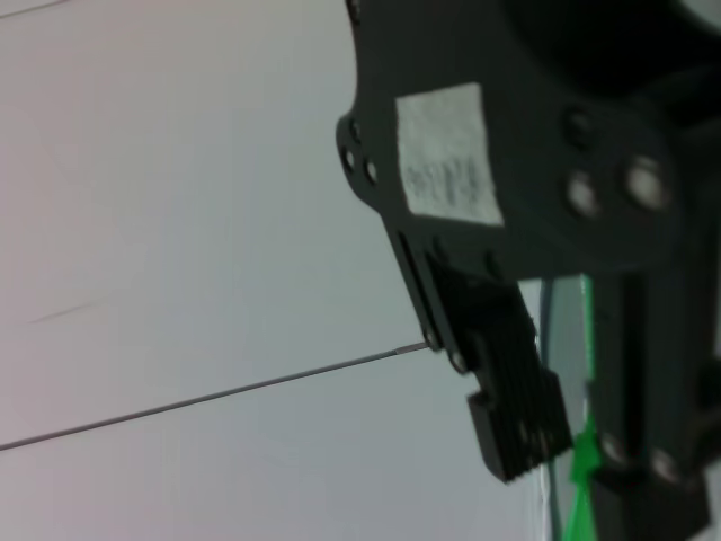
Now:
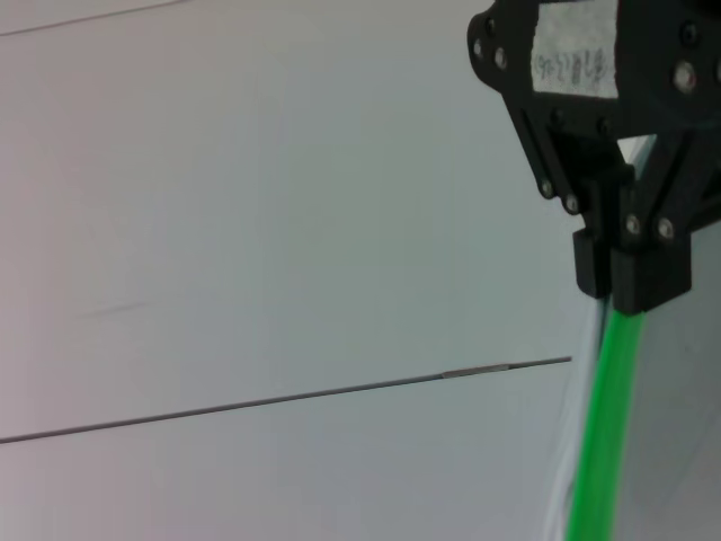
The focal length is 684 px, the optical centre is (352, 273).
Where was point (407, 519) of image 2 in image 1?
[371, 497]
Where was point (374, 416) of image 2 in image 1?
[331, 398]
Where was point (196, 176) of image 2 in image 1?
[129, 170]
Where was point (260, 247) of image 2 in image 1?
[202, 238]
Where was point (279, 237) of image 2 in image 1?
[221, 226]
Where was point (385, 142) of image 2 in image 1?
[321, 121]
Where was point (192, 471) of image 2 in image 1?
[150, 472]
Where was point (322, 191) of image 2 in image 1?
[261, 175]
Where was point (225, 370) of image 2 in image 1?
[176, 366]
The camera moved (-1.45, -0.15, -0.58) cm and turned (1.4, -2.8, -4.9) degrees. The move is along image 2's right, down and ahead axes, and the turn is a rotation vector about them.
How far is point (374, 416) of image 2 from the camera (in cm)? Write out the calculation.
Match in image 1: (331, 398)
Lens distortion: small
Corrected for the turn = (331, 398) rotated by (-1.4, 2.8, 4.9) degrees = (353, 414)
Parallax in x = 353 - 374 = -21 px
Pixels from centre = 353 - 352 = 1 px
Depth = (focal length · move right - pixels from centre · move ahead) / parallax = (684 · (-1.45) - 1 · (-0.58)) / (-21) = (-991.8 - (-0.58)) / (-21) = -991.22 / (-21) = 47.2 cm
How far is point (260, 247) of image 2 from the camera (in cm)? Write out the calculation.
Match in image 1: (202, 238)
Lens distortion: small
Corrected for the turn = (202, 238) rotated by (-1.4, 2.8, 4.9) degrees = (240, 244)
Parallax in x = 240 - 260 = -20 px
Pixels from centre = 240 - 352 = -112 px
Depth = (focal length · move right - pixels from centre · move ahead) / parallax = (684 · (-1.45) - (-112) · (-0.58)) / (-20) = (-991.8 - 64.96) / (-20) = -1056.76 / (-20) = 52.8 cm
